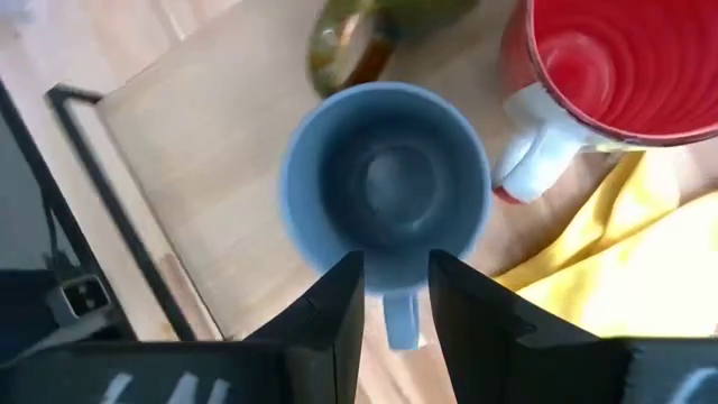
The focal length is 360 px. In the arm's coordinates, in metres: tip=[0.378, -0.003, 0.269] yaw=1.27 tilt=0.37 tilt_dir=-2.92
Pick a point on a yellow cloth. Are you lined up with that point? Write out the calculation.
Yellow cloth: at (622, 276)
Spot straight below the gripper: (420, 222)
Offset right in the picture ≈ 0.176 m
Offset up in the picture ≈ -0.057 m
Picture right, in the arm's axes = (cos(yaw), sin(yaw)) = (cos(1.27), sin(1.27)) = (0.296, 0.955)
Picture up, in the arm's axes = (-sin(yaw), cos(yaw)) = (-0.955, 0.296)
Move = offset right × picture right + offset up × picture up = 0.176 × (0.296, 0.955) + (-0.057) × (-0.955, 0.296) = (0.107, 0.151) m
New position = tip + move = (0.378, -0.003) + (0.107, 0.151) = (0.485, 0.148) m
Distance to move = √(0.107² + 0.151²) = 0.185 m
Lined up (within 0.02 m)? 0.185 ≥ 0.02, so no
